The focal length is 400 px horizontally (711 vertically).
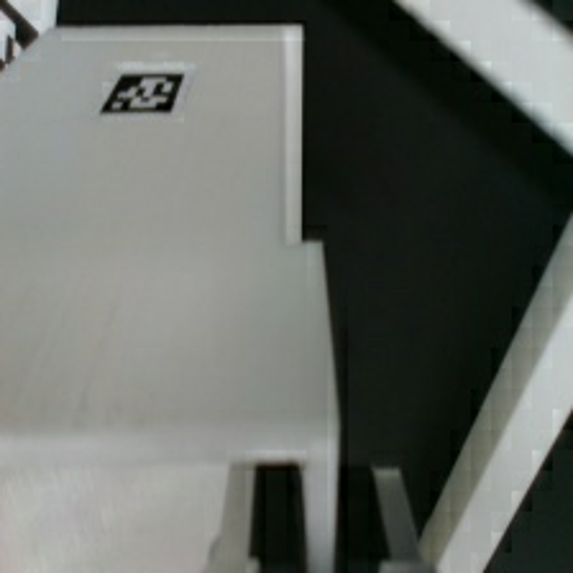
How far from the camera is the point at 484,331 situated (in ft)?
0.75

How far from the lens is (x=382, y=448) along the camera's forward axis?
0.862ft

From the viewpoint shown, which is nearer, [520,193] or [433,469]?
[520,193]

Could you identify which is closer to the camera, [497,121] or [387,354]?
[497,121]

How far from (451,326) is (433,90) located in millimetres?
76

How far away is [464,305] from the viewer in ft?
0.75

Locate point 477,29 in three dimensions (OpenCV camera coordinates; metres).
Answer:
(0.080, -0.061, 0.175)

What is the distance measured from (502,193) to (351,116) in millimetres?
82

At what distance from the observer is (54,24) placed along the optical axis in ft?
0.86

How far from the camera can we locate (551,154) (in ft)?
0.67

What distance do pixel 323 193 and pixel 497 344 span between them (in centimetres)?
10.9

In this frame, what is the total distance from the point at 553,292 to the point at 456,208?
0.05 meters

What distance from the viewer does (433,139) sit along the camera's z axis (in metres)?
0.22

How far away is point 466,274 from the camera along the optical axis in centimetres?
22.6

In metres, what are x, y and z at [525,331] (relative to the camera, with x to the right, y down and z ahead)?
(0.126, 0.015, 0.217)

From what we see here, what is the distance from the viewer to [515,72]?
17.4 centimetres

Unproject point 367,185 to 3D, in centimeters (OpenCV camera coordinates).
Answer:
(4.4, -3.1, 23.0)

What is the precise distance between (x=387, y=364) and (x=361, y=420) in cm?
2.9

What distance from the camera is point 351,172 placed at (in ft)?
0.76

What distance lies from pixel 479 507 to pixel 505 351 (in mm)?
51
